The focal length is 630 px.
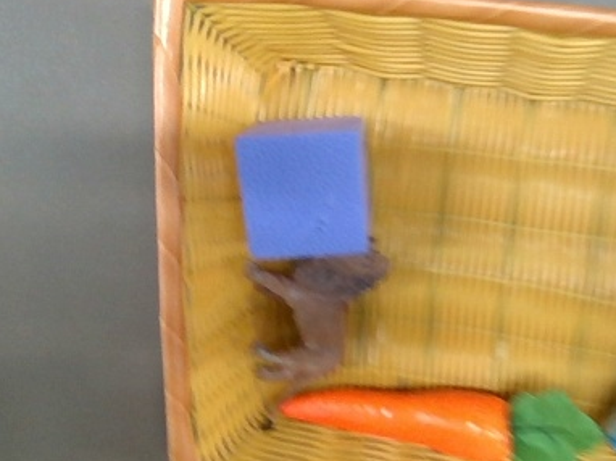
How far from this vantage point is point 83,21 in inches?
15.14

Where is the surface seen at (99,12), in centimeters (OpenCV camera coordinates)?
(-11.6, -12.2, 38.2)

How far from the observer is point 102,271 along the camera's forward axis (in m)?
0.410

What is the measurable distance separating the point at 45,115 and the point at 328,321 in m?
0.208

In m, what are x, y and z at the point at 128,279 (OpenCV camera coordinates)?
(-0.112, 0.032, 0.408)

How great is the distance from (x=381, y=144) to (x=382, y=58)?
0.164 feet

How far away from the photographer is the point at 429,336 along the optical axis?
0.376 meters

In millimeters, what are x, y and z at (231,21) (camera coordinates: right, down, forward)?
(-36, -100, 318)

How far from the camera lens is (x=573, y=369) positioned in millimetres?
362

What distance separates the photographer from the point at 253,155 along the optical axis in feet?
1.006

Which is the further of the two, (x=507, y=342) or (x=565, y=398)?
(x=507, y=342)

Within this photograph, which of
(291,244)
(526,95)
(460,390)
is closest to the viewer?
(291,244)

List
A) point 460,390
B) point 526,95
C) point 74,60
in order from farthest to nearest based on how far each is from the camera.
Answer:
point 74,60
point 460,390
point 526,95

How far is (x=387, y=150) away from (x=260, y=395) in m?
0.174

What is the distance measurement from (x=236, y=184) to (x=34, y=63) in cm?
14.4

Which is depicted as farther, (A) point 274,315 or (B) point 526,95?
(A) point 274,315

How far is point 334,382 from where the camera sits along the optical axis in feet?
1.287

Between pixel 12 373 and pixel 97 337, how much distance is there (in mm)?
69

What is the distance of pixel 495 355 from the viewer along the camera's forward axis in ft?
1.214

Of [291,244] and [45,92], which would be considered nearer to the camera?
[291,244]

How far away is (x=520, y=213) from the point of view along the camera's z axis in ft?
1.158

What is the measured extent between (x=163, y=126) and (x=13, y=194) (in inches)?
6.06

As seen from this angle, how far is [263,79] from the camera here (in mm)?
356
